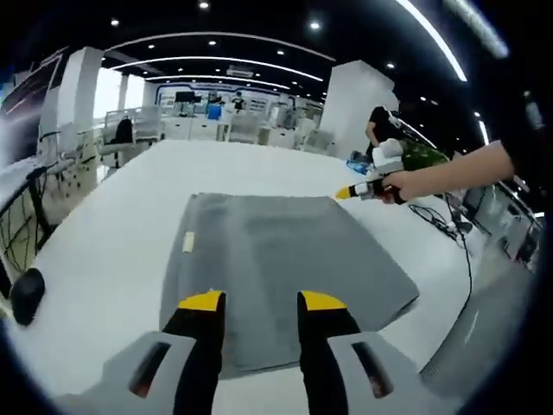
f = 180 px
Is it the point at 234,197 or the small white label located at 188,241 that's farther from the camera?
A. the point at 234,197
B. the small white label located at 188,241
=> A
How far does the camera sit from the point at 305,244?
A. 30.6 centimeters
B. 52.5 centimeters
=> A
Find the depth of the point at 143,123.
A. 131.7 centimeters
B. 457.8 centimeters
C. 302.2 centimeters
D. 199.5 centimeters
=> D
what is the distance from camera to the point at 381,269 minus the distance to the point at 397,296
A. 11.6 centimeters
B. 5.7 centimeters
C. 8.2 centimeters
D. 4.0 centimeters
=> B
